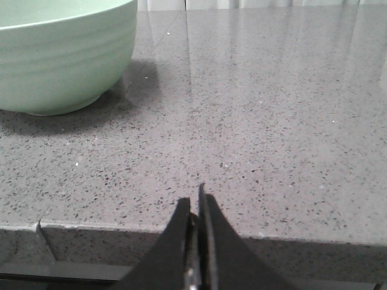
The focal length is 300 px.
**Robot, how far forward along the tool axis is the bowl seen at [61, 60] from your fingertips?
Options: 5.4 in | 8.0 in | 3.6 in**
5.4 in

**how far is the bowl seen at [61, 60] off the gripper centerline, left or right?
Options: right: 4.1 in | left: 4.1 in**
left: 4.1 in

